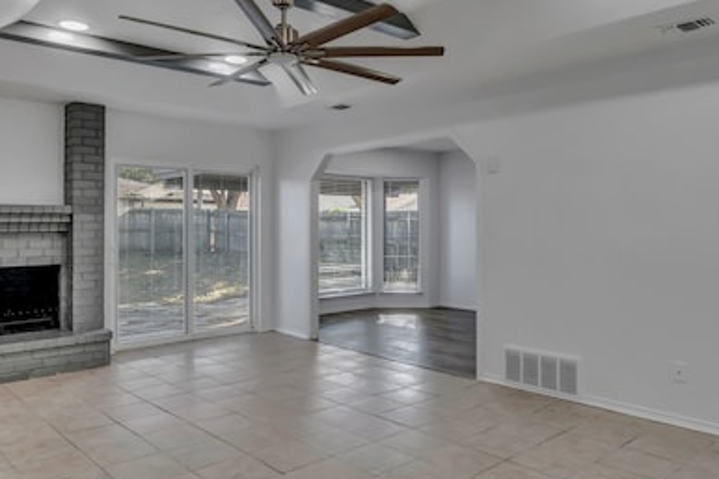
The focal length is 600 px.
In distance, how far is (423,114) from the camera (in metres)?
5.78

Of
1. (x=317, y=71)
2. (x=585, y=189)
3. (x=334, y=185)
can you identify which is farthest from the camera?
(x=334, y=185)

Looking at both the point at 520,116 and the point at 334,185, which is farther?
the point at 334,185

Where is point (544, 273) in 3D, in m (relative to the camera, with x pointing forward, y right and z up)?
(4.82, 1.49, -0.26)

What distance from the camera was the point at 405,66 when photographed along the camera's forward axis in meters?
4.72

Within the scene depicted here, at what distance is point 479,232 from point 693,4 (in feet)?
8.12

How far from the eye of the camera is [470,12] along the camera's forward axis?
4103 mm

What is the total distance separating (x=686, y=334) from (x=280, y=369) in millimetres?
3386

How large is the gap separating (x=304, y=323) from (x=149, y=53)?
3580mm

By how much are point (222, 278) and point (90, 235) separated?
5.79 feet

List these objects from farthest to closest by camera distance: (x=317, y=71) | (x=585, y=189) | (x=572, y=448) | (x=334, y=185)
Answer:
(x=334, y=185)
(x=317, y=71)
(x=585, y=189)
(x=572, y=448)

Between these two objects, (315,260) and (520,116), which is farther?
(315,260)

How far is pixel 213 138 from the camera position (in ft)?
23.1

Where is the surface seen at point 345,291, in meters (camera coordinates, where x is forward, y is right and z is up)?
(9.44, -0.22, -0.81)

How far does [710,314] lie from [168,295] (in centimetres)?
532

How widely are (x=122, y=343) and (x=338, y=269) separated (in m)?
3.80

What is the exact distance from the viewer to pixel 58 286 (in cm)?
609

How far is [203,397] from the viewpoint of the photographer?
4.71 meters

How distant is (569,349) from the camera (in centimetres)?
469

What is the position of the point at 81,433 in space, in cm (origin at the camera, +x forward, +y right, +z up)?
(394, -183, -126)

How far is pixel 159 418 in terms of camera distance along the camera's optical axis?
422 centimetres

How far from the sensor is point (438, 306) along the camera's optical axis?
31.9 feet
